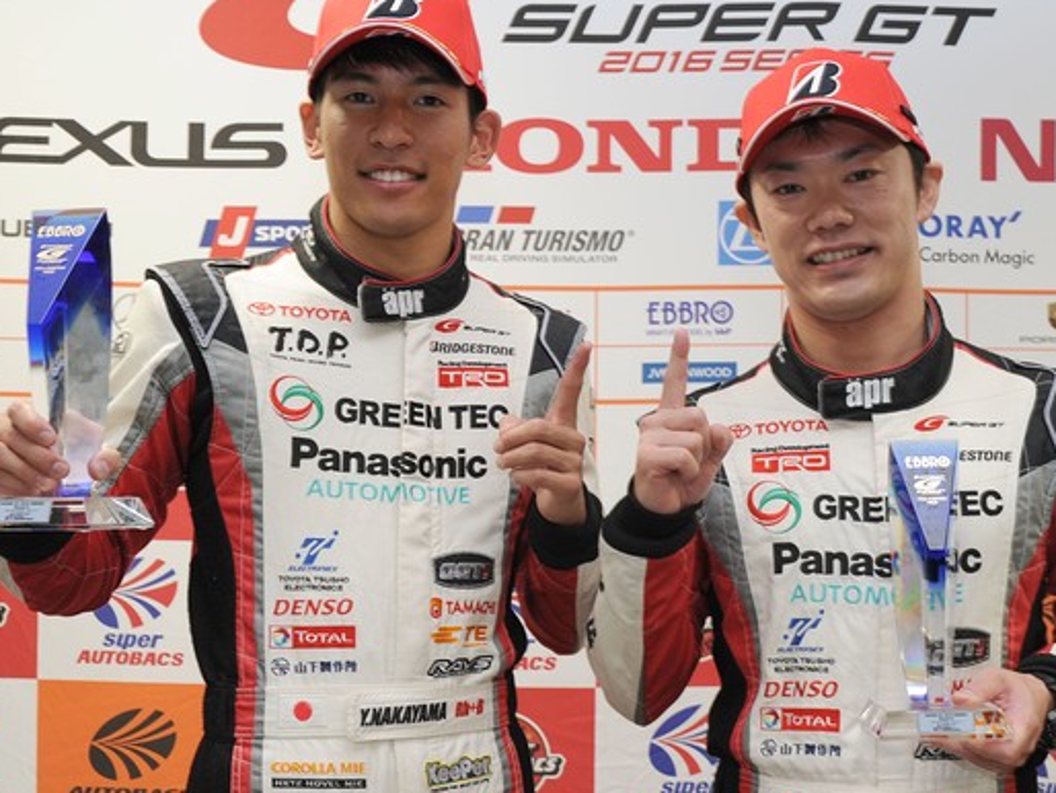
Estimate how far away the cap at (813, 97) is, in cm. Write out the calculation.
Opposite edges: (737, 150), (917, 115)
Physical size ~ 16.7 cm
Size in pixels = sqrt((917 - 737)**2 + (150 - 115)**2) = 183 px
Focal length ~ 1560 px
Distance from the camera = focal length * physical size / size in pixels = 1560 * 16.7 / 183 = 142.4 cm
